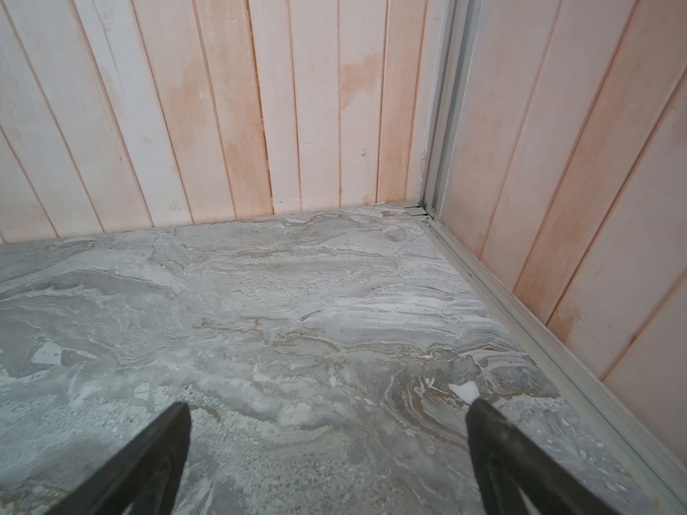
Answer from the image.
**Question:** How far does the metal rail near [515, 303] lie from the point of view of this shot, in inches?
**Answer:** 13.5 in

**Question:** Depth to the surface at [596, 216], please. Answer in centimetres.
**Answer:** 26.0 cm

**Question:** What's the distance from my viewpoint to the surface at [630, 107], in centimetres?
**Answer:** 22.9 cm

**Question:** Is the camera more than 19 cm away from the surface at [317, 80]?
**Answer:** yes

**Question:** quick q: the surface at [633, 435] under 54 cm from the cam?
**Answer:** yes

